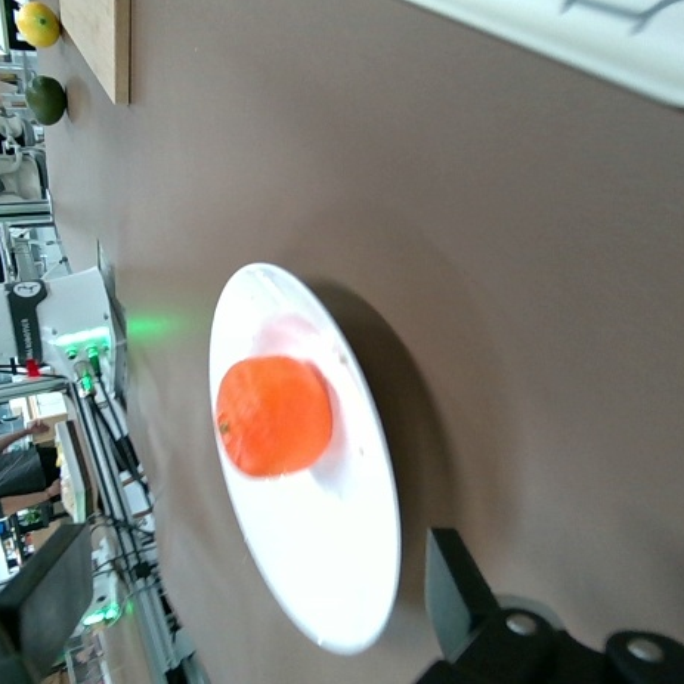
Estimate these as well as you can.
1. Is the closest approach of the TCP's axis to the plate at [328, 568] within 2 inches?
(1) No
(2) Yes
1
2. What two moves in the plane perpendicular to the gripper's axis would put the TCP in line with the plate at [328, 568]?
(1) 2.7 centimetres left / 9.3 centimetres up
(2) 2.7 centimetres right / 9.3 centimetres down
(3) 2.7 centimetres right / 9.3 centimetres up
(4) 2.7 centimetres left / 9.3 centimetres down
2
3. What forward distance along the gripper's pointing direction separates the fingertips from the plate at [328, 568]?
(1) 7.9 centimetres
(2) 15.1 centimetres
2
